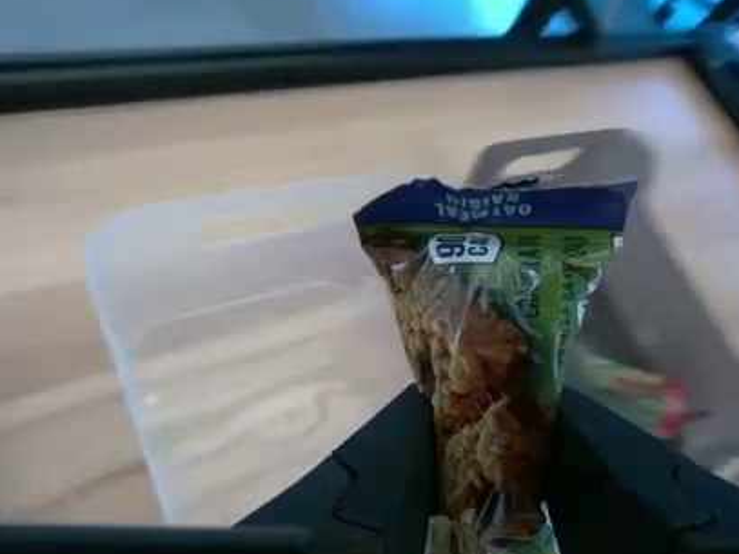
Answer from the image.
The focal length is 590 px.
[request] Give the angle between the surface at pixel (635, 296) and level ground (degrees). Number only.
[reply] 82
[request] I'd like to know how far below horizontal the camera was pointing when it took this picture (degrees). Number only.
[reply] 55
